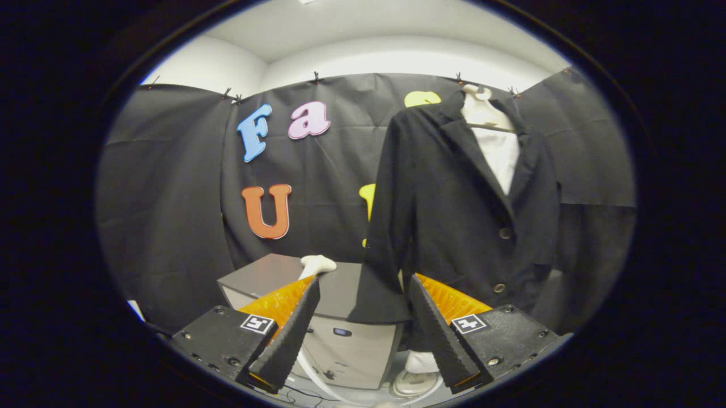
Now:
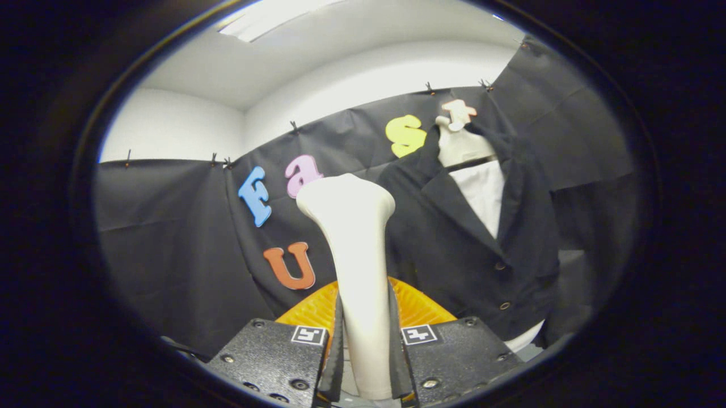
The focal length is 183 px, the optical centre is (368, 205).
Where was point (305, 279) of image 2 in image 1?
[278, 227]
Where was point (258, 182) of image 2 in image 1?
[262, 119]
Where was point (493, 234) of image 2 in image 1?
[505, 193]
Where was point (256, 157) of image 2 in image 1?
[268, 97]
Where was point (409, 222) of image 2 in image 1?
[419, 157]
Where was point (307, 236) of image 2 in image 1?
[293, 179]
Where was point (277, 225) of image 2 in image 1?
[266, 163]
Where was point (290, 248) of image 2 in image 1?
[272, 189]
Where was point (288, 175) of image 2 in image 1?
[294, 117]
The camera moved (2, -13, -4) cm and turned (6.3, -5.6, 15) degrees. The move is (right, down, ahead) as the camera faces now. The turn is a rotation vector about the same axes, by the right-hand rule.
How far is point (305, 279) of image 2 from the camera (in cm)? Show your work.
Same point in image 1: (278, 227)
Lens distortion: too large to triangulate
Estimated depth ≈ 83.2 cm
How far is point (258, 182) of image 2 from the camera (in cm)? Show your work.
Same point in image 1: (262, 119)
Lens distortion: too large to triangulate
Estimated depth ≈ 87.3 cm
